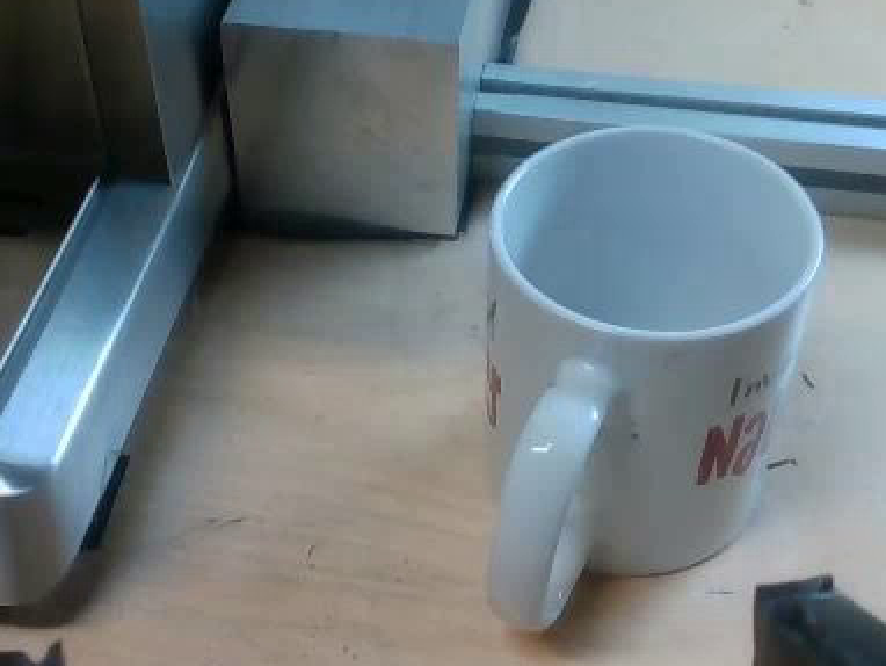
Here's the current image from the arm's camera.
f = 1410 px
What gripper opening do I need for the white mug seen at column 655, row 367? (in mm) Roughly is fine.
77
What's the range from the camera to the white mug seen at column 655, row 367? (in mm) Roughly is fine.
333
What's the end-to-end length of the white mug seen at column 655, row 367? (in mm) Roughly is fine.
121
